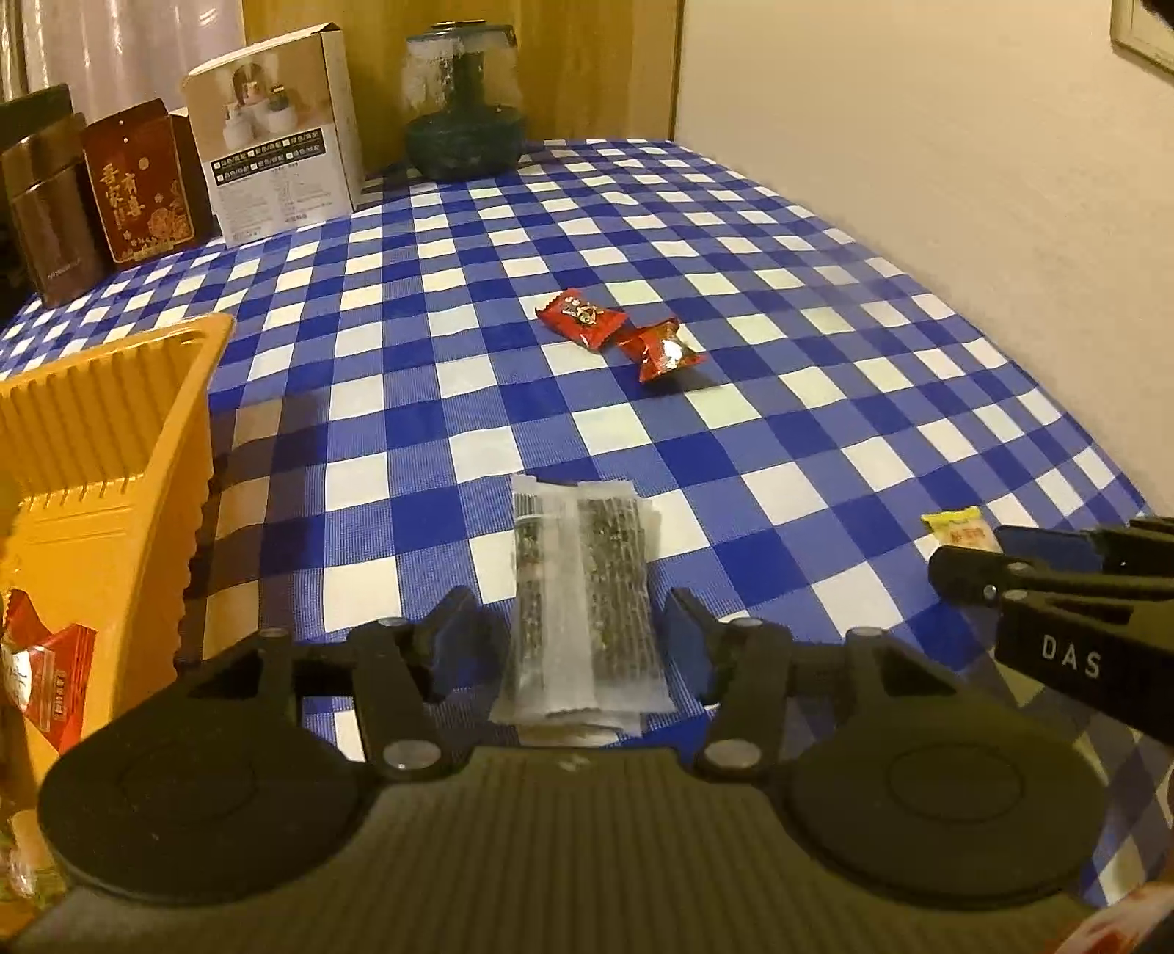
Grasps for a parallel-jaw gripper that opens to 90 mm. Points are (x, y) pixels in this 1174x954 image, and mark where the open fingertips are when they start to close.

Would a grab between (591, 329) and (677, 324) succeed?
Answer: No

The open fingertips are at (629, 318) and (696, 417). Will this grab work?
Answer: No

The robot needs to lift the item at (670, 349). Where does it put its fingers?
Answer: [[651, 318], [704, 416]]

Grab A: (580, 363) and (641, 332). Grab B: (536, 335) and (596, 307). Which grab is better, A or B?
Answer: B

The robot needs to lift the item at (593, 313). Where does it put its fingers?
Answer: [[521, 341], [599, 298]]

